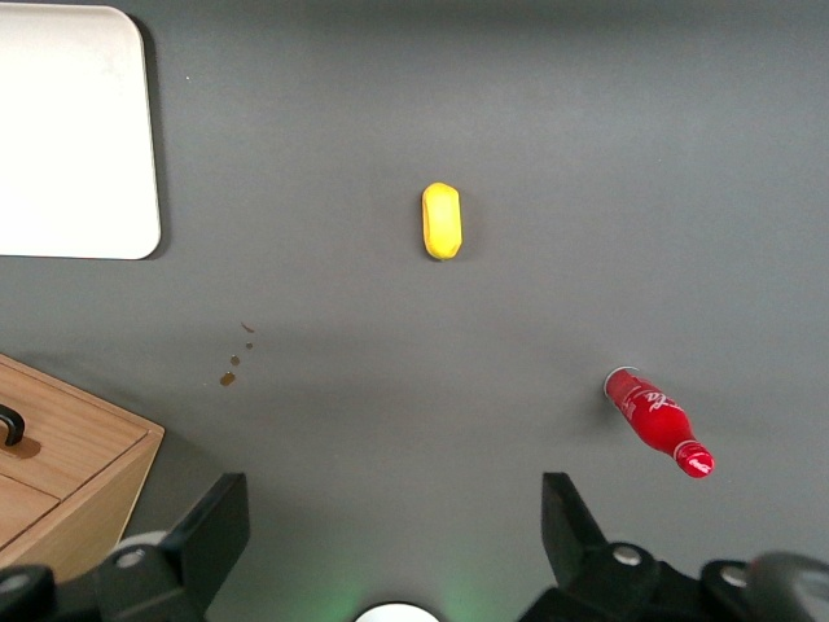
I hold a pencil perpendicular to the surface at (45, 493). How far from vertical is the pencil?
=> 90°
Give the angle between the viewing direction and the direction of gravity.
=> 13°
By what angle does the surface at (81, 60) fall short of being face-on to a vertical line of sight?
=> 1°
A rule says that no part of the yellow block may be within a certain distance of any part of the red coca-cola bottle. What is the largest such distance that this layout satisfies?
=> 24.2 centimeters
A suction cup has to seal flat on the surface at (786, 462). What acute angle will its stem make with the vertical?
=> 0°
